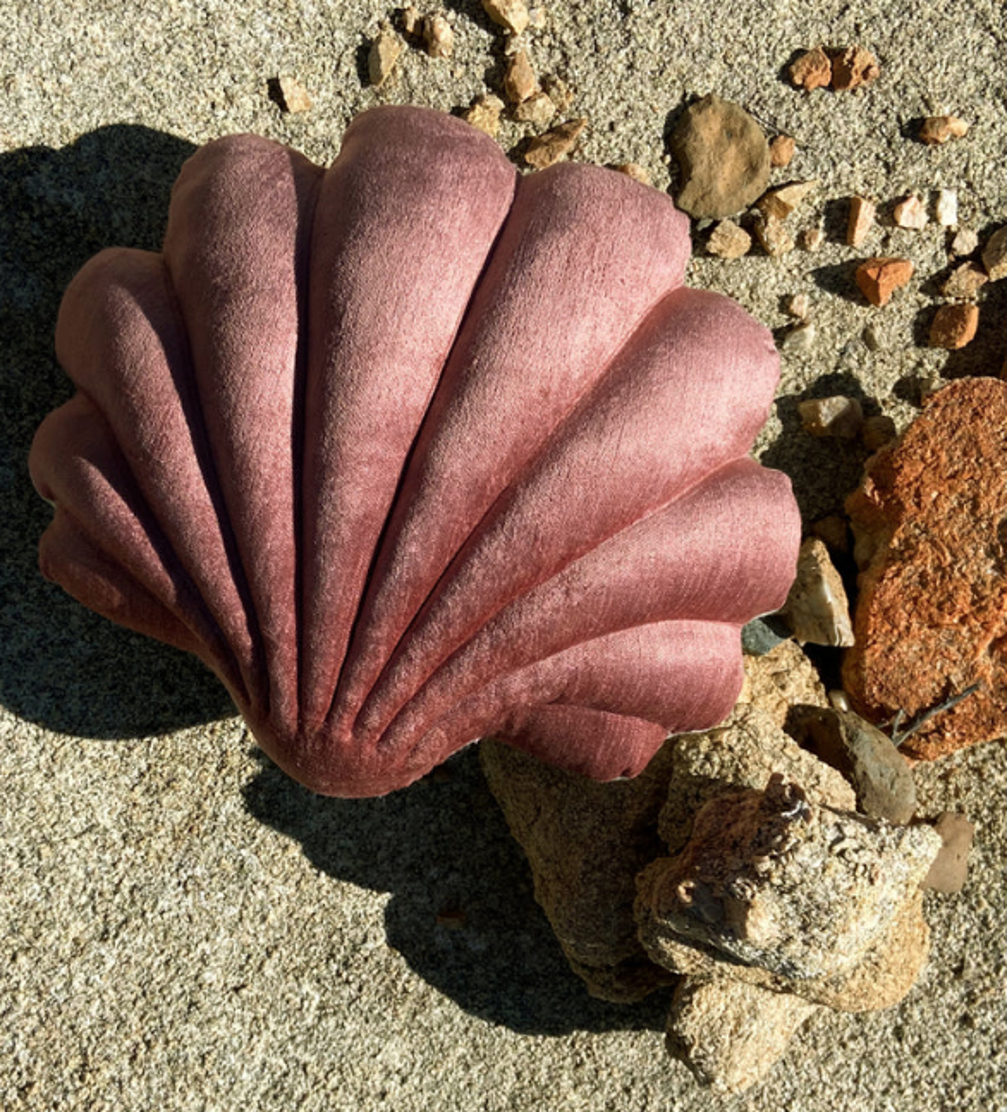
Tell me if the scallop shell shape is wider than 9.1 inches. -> Yes
